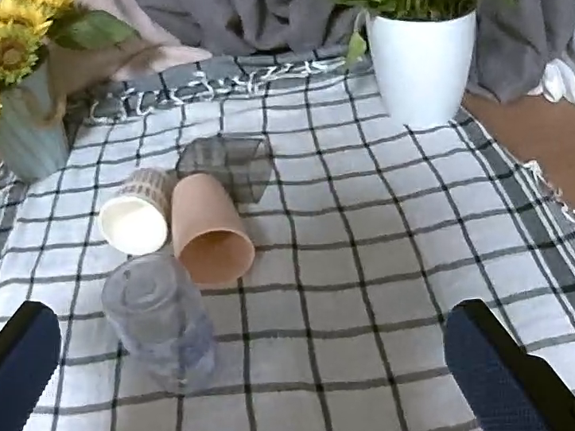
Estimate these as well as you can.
1. Moving the white paper cup at pixel x=135, y=215 which way, right or left, would make it less off-centre in the picture?
right
2. Drag the white paper cup at pixel x=135, y=215 horizontally toward the nearest side edge of the frame. Which of its sides is at the back, right or left?
right
